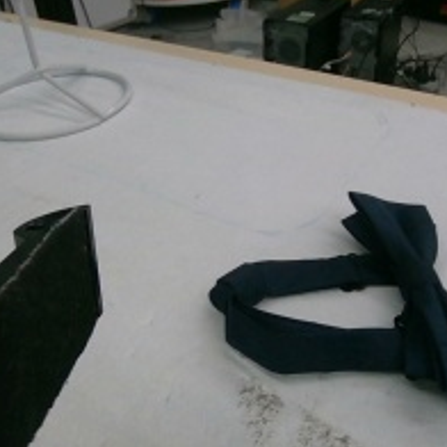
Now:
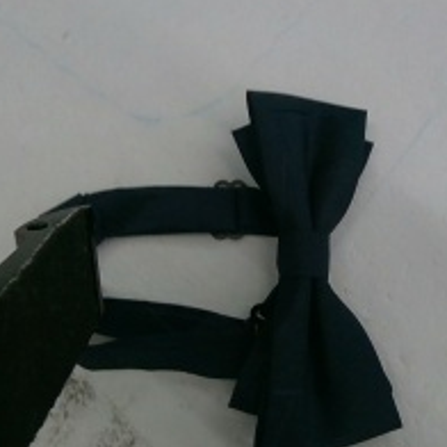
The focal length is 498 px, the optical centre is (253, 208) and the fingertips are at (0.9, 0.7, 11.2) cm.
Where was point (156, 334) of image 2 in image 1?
[325, 345]
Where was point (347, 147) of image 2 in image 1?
[423, 220]
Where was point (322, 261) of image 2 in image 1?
[435, 277]
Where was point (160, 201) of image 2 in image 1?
[295, 270]
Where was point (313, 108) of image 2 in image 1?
[392, 204]
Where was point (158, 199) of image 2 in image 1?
[293, 269]
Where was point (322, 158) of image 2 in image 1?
[410, 225]
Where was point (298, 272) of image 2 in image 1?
[423, 279]
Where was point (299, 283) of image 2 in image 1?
[427, 286]
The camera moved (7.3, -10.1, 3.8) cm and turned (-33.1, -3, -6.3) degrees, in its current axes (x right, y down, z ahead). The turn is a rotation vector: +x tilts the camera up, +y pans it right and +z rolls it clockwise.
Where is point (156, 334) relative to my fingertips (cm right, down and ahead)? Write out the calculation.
Match in image 1: (325, 345)
Lens distortion: small
With the camera's turn undone = (325, 345) rotated by (33.1, 3, 6.3) degrees = (354, 58)
Disparity in y = 58 - 334 = -276 px
Pixels from centre = 58 - 208 = -150 px
Depth = (focal length · move down - pixels from centre · move ahead) / disparity = (498 · (-10.1) - (-150) · 3.8) / (-276) = (-5029.8 - (-570)) / (-276) = -4459.8 / (-276) = 16.2 cm
Right of the camera = (x - centre x) · depth / focal length = (156 - 253) · 16.2 / 498 = -3.2 cm
Down from the camera = (y - centre y) · depth / focal length = (334 - 208) · 16.2 / 498 = 4.1 cm
From the fingertips = (right, down, depth) - fingertips = (-3.2, 4.1, 16.2) - (0.9, 0.7, 11.2) = (-4.1, 3.4, 5.0) cm
Would the fingertips close on that exact spot? no
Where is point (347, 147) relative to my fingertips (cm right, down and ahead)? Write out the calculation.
Match in image 1: (423, 220)
Lens distortion: small
With the camera's turn undone = (423, 220) rotated by (33.1, 3, 6.3) degrees = (499, -76)
Disparity in y = -76 - 147 = -223 px
Pixels from centre = -76 - 208 = -284 px
Depth = (focal length · move down - pixels from centre · move ahead) / disparity = (498 · (-10.1) - (-284) · 3.8) / (-223) = (-5029.8 - (-1079.2)) / (-223) = -3950.6 / (-223) = 17.7 cm
Right of the camera = (x - centre x) · depth / focal length = (347 - 253) · 17.7 / 498 = 3.3 cm
Down from the camera = (y - centre y) · depth / focal length = (147 - 208) · 17.7 / 498 = -2.2 cm
From the fingertips = (right, down, depth) - fingertips = (3.3, -2.2, 17.7) - (0.9, 0.7, 11.2) = (2.4, -2.9, 6.5) cm
Would the fingertips close on that exact spot? no
